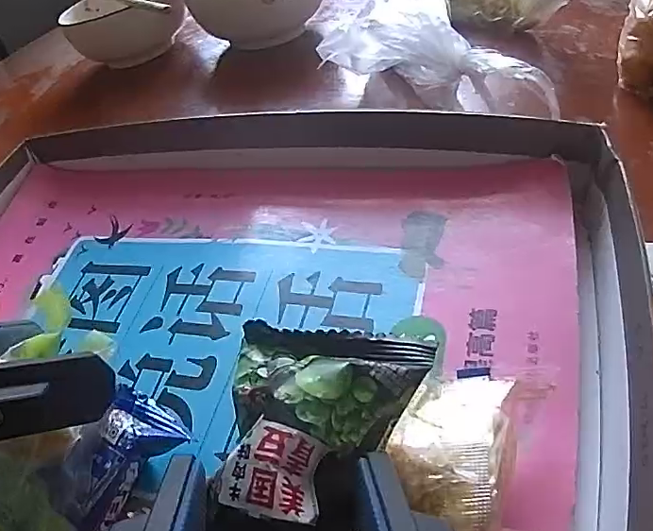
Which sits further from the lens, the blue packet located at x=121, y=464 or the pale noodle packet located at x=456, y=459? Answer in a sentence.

The blue packet is further away.

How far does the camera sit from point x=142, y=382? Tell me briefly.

Maybe 19.8 cm.

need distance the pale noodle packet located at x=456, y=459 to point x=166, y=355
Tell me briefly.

About 12.0 cm, straight-line.

